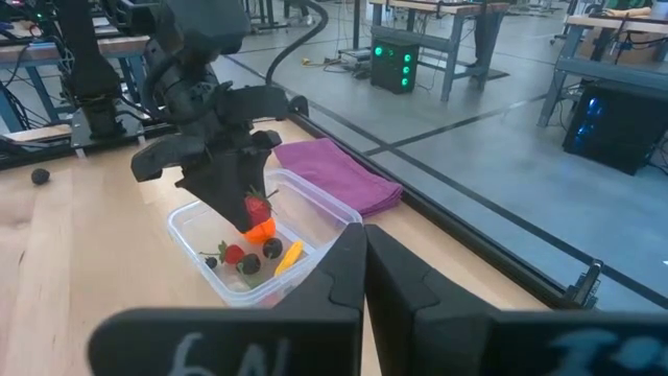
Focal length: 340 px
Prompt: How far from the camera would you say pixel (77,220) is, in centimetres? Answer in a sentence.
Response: In this image, the depth of pixel (77,220) is roughly 47.9 cm.

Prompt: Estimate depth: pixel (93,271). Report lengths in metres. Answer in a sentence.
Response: The z-distance from the camera to pixel (93,271) is 0.401 m.

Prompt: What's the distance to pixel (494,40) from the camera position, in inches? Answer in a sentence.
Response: From where the picture was taken, pixel (494,40) is about 137.7 in away.

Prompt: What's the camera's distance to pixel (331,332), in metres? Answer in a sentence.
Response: Pixel (331,332) sits 0.034 m from the camera.

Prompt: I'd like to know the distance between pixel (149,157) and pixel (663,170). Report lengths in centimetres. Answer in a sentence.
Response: The Euclidean distance from pixel (149,157) to pixel (663,170) measures 314.5 cm.

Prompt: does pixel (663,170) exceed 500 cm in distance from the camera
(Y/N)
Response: N.

